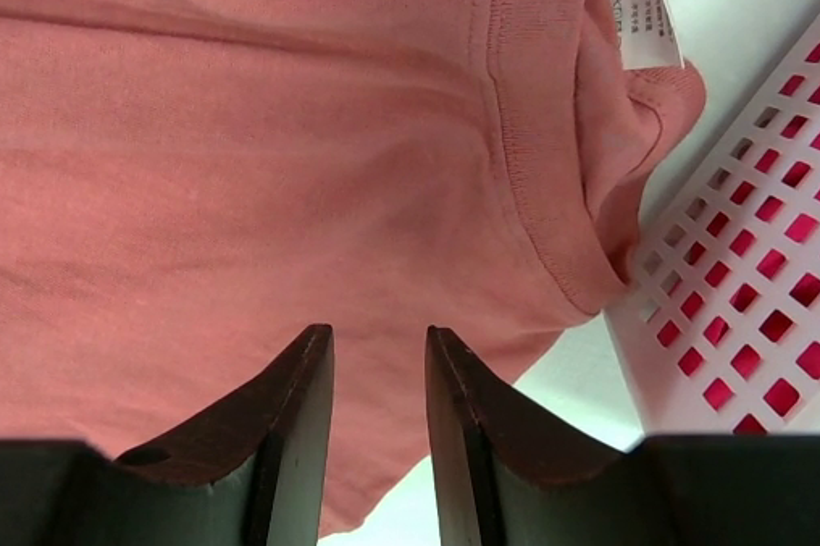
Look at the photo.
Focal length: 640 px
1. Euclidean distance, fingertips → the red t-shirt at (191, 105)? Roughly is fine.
roughly 3 inches
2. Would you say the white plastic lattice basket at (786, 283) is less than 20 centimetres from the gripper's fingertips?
yes
